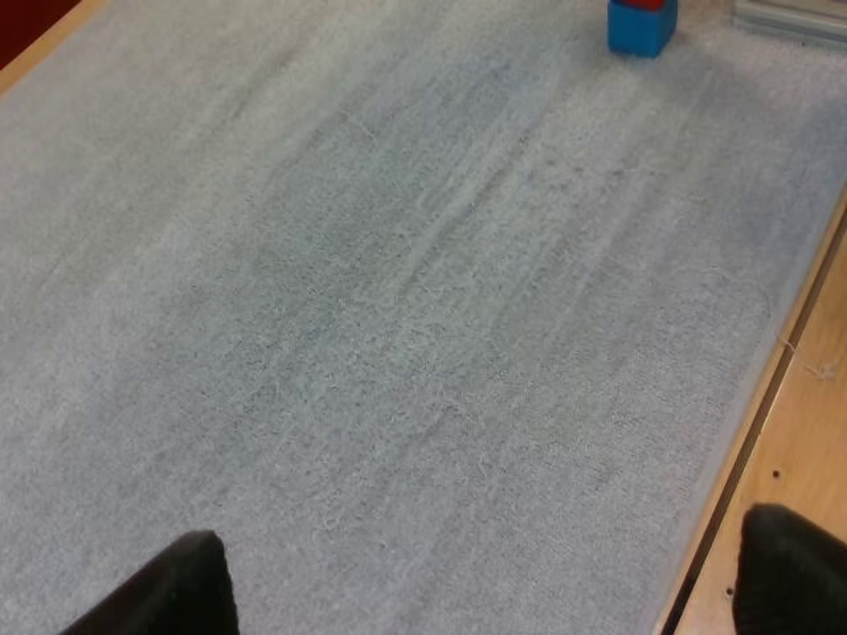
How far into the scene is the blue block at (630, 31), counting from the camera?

59.9 cm

